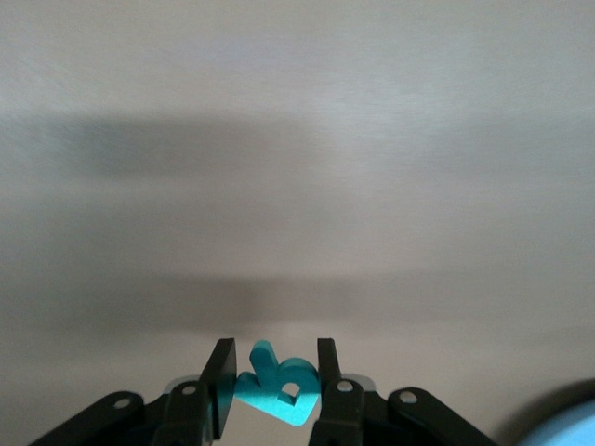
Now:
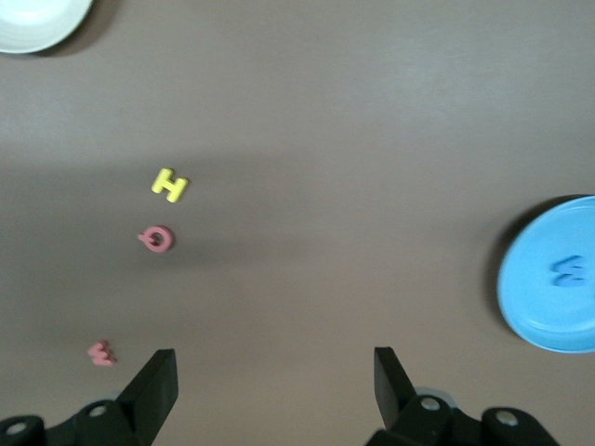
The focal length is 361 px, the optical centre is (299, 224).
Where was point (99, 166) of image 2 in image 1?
out of view
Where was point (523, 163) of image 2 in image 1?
[534, 328]
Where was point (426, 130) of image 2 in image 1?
[377, 269]
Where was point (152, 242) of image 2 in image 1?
out of view
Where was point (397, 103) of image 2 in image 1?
[327, 219]
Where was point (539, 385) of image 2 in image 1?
out of view
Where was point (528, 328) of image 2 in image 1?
out of view
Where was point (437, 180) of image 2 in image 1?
[391, 350]
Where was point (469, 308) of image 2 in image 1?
out of view
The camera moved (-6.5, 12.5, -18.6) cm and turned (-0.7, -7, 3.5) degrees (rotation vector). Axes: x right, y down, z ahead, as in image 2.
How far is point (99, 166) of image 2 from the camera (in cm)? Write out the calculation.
Same point in image 1: out of view, so can't triangulate
Depth by eye ≈ 42.1 cm
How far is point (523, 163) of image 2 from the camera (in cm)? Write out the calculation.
Same point in image 1: (534, 328)
Lens distortion: small
Corrected for the turn = (534, 328) rotated by (0.7, 7, -3.5) degrees = (608, 316)
Shift in y = 316 - 163 = 153 px
Pixels from centre = 316 - 224 = 92 px
Depth = (focal length × move down - pixels from centre × move ahead) / shift = (361 × 12.5 - 92 × (-18.6)) / 153 = (4512.5 - (-1711.2)) / 153 = 6223.7 / 153 = 40.7 cm
